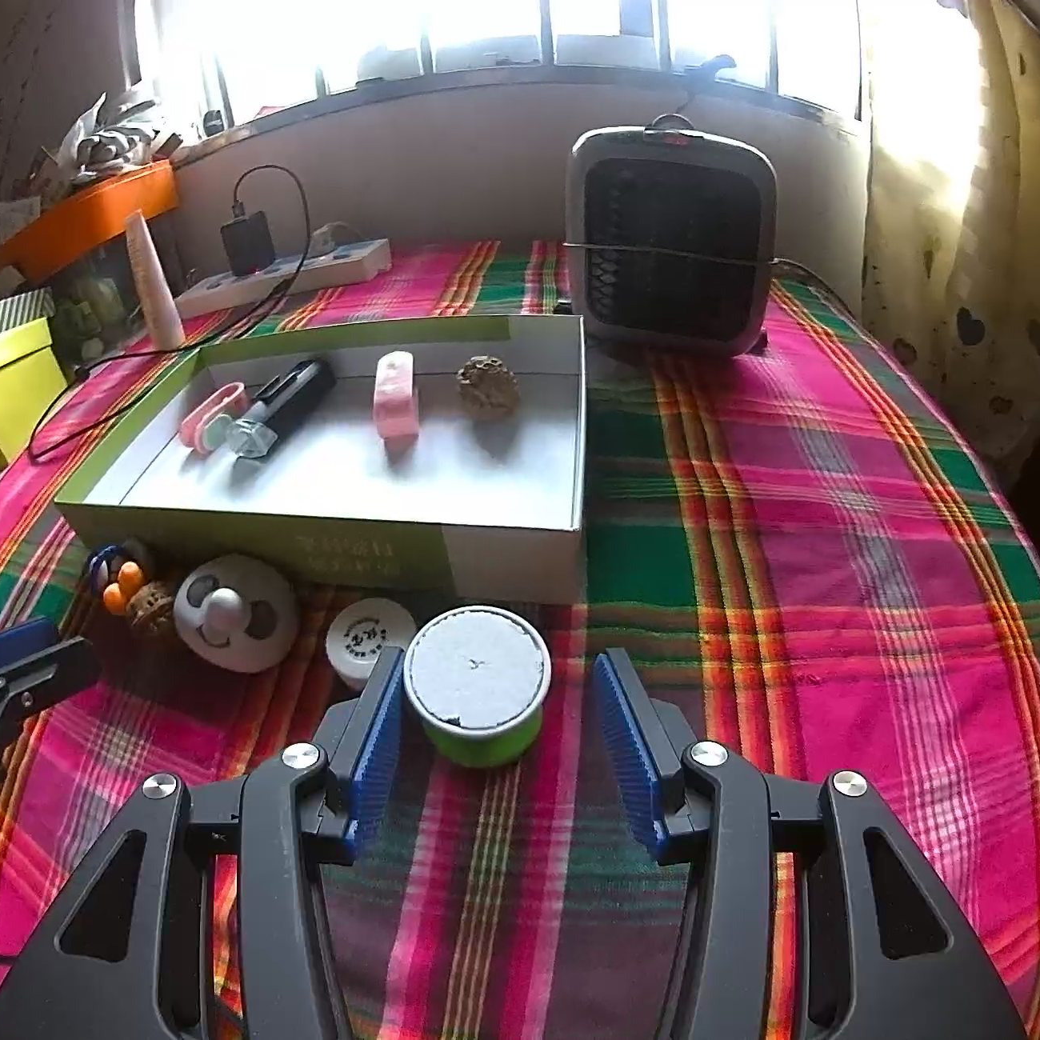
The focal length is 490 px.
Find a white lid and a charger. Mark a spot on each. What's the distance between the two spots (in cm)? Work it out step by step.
White lid: pixel (479, 681), depth ≈ 10.7 cm
Charger: pixel (248, 246), depth ≈ 40.6 cm
Offset across the image ≈ 42.7 cm
Depth offset = 40.6 − 10.7 = 29.9 cm
Straight-line distance = √(offset across the image² + depth offset²) = √(42.7² + 29.9²) = 52.1 cm
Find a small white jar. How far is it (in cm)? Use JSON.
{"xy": [367, 637], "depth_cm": 13.2}
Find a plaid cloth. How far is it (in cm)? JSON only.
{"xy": [823, 521], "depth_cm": 16.9}
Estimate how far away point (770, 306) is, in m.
0.329
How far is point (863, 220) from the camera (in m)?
0.400
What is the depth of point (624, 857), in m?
0.102
